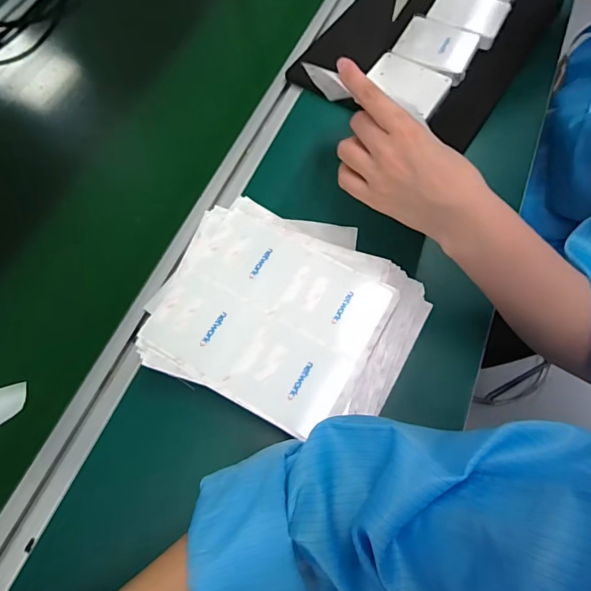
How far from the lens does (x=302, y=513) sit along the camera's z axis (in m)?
0.258

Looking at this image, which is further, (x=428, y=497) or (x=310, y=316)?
(x=310, y=316)

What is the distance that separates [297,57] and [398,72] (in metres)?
0.145

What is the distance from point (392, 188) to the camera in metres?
0.344

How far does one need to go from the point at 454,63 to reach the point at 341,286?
0.348 m

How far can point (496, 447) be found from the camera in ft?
0.851

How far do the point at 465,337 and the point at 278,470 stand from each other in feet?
0.762

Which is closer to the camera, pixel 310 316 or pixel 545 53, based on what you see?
pixel 310 316

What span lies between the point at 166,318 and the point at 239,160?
22.6 centimetres

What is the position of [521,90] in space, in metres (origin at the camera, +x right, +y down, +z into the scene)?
(0.285, -0.258, 0.537)

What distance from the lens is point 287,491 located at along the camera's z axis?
0.870 feet

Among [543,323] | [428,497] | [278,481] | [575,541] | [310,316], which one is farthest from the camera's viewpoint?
[310,316]

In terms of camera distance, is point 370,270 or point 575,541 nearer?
point 575,541

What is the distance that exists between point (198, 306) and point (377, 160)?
203 millimetres

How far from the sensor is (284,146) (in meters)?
0.525

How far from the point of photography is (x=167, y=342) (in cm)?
38.0

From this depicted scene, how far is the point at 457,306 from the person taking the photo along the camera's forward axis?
42.4 centimetres

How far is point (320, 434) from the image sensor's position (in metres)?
0.282

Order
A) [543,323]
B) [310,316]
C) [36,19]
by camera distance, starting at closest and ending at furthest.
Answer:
[543,323], [310,316], [36,19]

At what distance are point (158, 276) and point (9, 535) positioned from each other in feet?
0.833

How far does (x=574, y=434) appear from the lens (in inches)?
9.98

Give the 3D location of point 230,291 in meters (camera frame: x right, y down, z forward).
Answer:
(-0.062, -0.004, 0.403)

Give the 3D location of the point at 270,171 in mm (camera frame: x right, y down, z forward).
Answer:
(-30, -148, 508)
